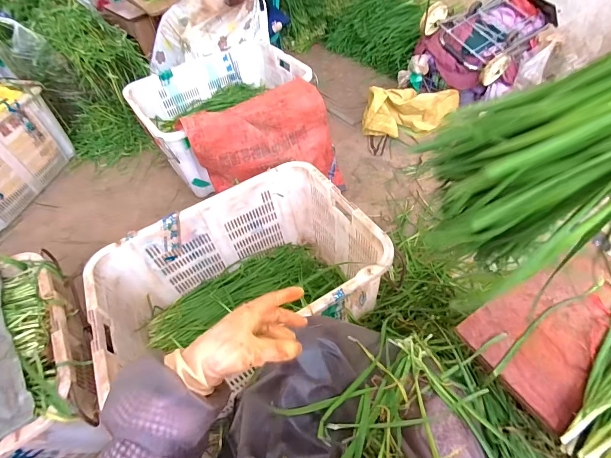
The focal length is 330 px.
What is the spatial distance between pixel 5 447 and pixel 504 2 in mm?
2425

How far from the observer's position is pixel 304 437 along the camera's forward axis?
0.429 meters

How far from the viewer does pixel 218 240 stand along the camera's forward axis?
1.044 m

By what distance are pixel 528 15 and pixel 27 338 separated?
7.590ft

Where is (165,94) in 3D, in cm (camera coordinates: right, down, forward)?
(-64.0, -61.6, 148.7)

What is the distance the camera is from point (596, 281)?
0.660m

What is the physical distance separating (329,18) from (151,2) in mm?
1140

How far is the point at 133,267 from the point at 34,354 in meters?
0.298

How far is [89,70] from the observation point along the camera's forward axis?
1565 millimetres

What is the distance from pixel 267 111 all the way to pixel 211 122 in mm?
216

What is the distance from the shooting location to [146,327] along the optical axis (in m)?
0.964

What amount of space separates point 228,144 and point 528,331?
1.055m

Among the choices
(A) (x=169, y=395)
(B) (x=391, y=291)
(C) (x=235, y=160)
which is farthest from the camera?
(C) (x=235, y=160)

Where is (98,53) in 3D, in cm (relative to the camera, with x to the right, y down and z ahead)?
(-100.8, -85.8, 158.7)

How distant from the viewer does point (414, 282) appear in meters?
1.074

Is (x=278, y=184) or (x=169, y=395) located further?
(x=278, y=184)

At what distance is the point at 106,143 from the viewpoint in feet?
5.501

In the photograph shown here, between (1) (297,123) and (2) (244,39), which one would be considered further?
(2) (244,39)

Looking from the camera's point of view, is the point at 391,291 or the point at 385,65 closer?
the point at 391,291

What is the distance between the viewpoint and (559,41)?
1.520m

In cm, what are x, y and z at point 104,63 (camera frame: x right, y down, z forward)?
(-99.1, -81.8, 160.7)

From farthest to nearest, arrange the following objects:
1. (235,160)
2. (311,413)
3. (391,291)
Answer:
1. (235,160)
2. (391,291)
3. (311,413)

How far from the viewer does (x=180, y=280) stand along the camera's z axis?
1.064 metres
